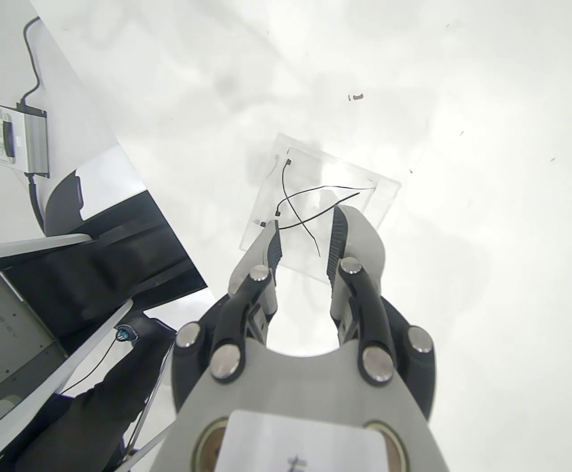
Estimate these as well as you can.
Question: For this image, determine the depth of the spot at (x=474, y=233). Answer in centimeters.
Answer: ~18cm.

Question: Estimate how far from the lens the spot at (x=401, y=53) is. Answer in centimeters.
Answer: ~15cm.

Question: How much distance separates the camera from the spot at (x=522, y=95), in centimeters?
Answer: ~15cm.

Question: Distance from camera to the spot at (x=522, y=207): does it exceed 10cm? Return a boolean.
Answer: True

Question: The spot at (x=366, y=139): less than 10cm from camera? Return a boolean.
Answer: False

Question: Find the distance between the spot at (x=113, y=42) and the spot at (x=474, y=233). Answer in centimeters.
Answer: ~36cm.

